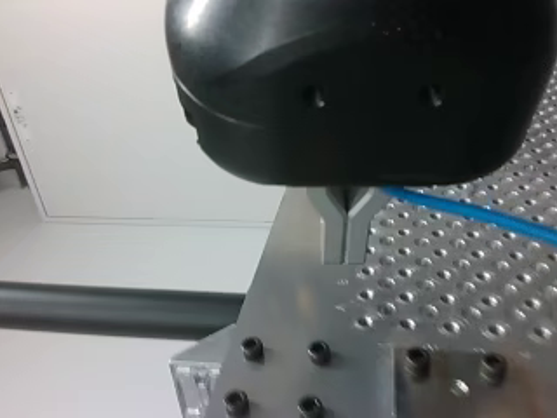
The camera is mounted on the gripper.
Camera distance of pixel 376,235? That's 12.4 in.
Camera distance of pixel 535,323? That's 9.4 in.
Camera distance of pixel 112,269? That's 57.6 in.
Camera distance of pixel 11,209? That's 71.0 in.
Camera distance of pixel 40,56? That's 56.1 in.
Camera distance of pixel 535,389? That's 8.1 in.
